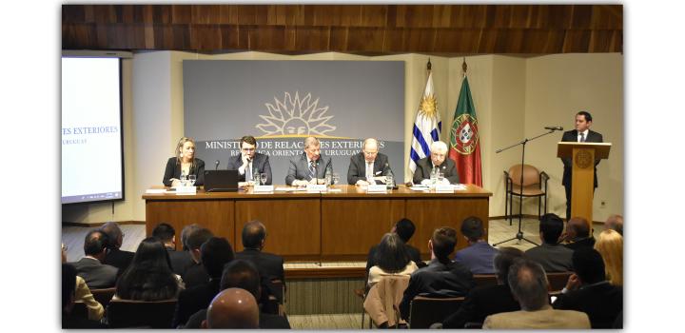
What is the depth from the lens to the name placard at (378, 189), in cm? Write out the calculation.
Edge pixels: (366, 188), (387, 189)
True span across the line of sight: about 18.9 cm
Span in the image = sqrt((387 - 366)^2 + (189 - 188)^2) = 21 px
Focal length: about 780 px
Distance from the camera = focal length * true span / span in the image = 780 * 18.9 / 21 = 702.0 cm
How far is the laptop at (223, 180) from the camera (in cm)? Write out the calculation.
Edge pixels: (203, 180), (239, 180)
True span across the line of sight: about 31.3 cm
Span in the image = 239 - 203 = 36 px
Distance from the camera = focal length * true span / span in the image = 780 * 31.3 / 36 = 678.2 cm
